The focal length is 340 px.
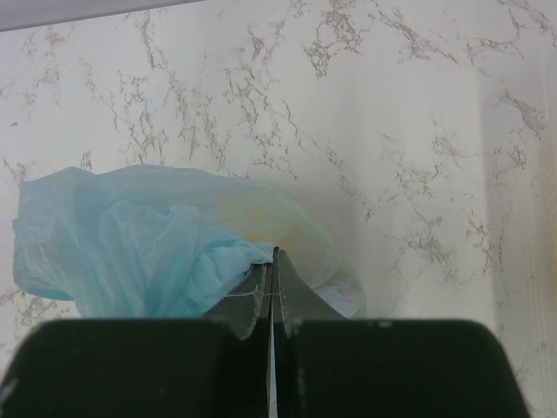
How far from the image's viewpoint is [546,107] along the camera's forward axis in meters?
0.320

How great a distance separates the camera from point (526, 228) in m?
0.298

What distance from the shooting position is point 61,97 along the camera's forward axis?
48.2 cm

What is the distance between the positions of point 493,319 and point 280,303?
0.919 feet

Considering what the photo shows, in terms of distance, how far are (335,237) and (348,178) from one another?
63 mm

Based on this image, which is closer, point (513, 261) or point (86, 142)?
point (513, 261)

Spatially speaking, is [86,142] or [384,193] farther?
[86,142]

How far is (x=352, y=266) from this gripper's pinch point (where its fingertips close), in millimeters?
196

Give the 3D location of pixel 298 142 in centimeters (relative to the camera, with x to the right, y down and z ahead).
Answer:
(2.3, -7.4, 37.4)

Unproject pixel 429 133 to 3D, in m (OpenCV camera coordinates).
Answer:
(0.154, -0.077, 0.341)

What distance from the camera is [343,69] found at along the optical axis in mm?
383

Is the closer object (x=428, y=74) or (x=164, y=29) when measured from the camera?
(x=428, y=74)

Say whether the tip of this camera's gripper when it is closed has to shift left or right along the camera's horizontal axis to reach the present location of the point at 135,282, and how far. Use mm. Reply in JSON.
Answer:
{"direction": "left", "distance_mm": 46}

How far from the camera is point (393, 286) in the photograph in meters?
0.313

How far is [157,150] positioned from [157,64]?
127mm

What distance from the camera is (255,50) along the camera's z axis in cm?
42.0

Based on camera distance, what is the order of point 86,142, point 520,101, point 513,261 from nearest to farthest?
point 513,261, point 520,101, point 86,142

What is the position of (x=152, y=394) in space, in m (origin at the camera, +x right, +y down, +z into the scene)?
(-0.011, 0.016, 0.029)

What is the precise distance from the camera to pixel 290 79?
0.397 m

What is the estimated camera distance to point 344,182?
35.0 cm

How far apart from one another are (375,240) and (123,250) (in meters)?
0.257

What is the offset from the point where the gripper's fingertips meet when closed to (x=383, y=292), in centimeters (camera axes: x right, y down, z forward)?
(10.1, 5.5, 16.5)

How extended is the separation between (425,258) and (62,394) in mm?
324

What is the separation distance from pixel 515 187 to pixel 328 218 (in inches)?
6.82

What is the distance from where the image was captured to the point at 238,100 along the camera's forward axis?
407mm

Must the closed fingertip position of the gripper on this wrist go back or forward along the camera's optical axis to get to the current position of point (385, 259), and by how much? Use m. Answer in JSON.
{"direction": "forward", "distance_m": 0.172}

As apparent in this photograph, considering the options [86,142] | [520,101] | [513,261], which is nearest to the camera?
[513,261]
